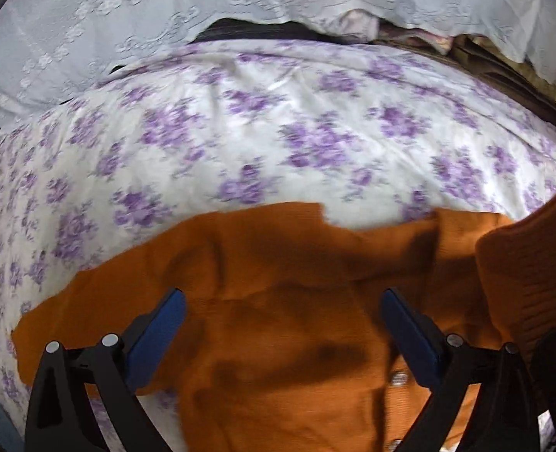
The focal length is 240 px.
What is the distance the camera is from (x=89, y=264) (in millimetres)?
166

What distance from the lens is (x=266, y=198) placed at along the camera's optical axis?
201 mm

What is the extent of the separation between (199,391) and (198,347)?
3.5 cm

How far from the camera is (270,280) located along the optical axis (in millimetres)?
164

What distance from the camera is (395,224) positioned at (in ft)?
0.604

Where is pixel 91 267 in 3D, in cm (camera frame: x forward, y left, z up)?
(16.4, 16.9, -3.8)

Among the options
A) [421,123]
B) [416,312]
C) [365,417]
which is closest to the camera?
[416,312]

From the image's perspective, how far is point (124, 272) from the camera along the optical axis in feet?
0.534

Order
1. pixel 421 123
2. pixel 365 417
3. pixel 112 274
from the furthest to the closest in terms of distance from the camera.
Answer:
pixel 421 123
pixel 112 274
pixel 365 417

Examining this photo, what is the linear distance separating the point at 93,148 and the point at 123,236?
140 mm

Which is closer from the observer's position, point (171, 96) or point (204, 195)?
point (204, 195)

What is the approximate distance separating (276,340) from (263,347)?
0.011 meters

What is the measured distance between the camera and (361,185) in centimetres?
20.1

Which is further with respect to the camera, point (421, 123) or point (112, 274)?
point (421, 123)

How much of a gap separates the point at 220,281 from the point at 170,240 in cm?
5.1

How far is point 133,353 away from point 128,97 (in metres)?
0.309

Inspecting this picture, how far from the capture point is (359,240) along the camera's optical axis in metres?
0.166

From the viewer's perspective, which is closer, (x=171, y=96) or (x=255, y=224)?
(x=255, y=224)

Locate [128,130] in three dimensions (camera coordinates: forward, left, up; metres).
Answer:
(0.216, 0.170, 0.108)

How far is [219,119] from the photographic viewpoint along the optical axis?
0.735 ft

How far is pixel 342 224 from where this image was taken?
18.8cm

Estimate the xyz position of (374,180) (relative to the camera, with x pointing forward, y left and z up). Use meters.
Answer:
(0.202, -0.088, 0.041)

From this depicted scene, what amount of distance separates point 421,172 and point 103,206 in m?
0.316
